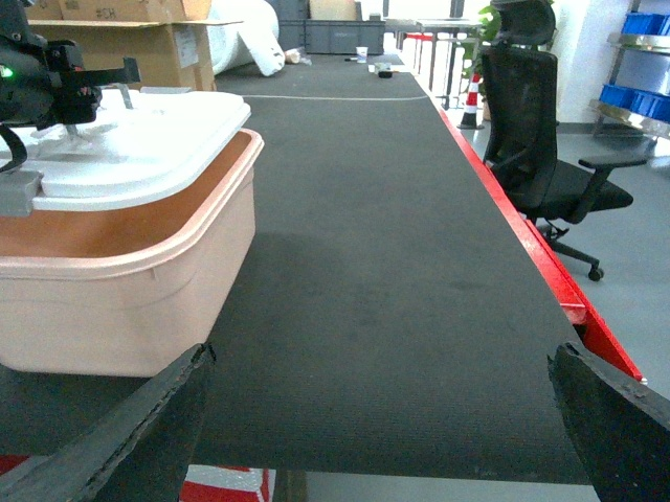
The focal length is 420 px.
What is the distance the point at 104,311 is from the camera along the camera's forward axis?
31.1 centimetres

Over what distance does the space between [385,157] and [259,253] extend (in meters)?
0.475

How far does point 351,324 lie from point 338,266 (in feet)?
0.384

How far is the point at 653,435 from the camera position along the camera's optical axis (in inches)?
2.73

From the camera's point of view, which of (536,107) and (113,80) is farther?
(536,107)

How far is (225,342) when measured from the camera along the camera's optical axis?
16.64 inches

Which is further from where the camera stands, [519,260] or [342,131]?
[342,131]

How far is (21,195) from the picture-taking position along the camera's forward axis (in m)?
0.274

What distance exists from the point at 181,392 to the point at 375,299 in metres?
0.406

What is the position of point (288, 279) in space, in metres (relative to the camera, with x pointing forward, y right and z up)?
(0.518, -0.066, -0.023)

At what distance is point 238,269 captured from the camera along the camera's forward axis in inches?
20.06

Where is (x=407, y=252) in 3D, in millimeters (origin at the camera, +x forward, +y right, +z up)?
(582, 90, 12)

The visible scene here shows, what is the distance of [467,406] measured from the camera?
36.8 centimetres

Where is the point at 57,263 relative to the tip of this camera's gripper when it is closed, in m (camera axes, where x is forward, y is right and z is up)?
(0.172, -0.195, 0.022)

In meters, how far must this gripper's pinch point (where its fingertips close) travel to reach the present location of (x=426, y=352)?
0.329

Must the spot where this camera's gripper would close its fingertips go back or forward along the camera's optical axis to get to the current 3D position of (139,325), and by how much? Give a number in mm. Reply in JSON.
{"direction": "forward", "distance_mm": 223}

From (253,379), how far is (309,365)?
0.172 ft

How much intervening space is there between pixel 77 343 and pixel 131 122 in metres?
0.206

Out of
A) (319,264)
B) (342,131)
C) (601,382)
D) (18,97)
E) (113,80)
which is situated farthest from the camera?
(342,131)

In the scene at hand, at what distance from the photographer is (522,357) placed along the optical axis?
0.410m

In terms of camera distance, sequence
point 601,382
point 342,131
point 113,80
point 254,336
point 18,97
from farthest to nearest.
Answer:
1. point 342,131
2. point 254,336
3. point 113,80
4. point 18,97
5. point 601,382

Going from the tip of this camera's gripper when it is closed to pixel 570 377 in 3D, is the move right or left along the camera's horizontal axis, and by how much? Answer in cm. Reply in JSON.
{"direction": "right", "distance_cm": 4.1}

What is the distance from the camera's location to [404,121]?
3.945ft

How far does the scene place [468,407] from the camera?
14.48 inches

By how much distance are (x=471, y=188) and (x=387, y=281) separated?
0.367m

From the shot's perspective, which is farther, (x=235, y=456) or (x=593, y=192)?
(x=593, y=192)

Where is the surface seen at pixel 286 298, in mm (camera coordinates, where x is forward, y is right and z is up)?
(486, -65, -43)
